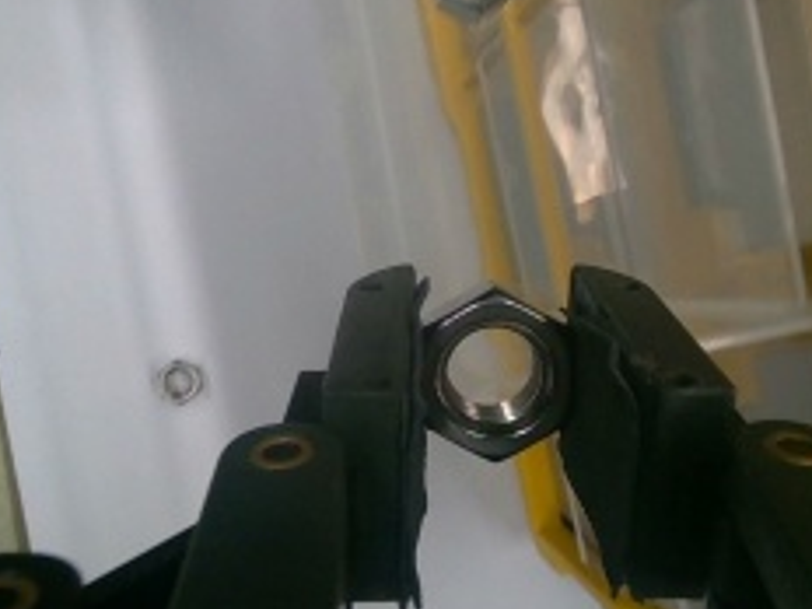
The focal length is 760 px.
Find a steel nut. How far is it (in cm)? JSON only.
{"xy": [495, 428], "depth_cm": 10.6}
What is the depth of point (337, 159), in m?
0.418
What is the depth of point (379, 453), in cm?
7.8
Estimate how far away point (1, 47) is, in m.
0.391
